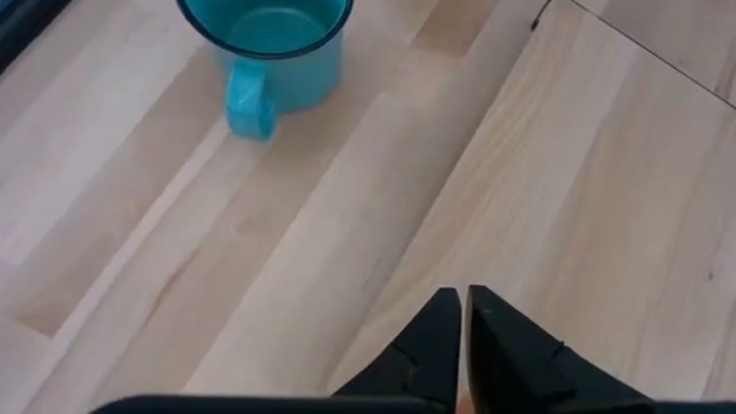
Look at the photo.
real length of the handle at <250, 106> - 0.053 m.
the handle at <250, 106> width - 0.028 m.
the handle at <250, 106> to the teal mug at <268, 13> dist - 0.124 m.
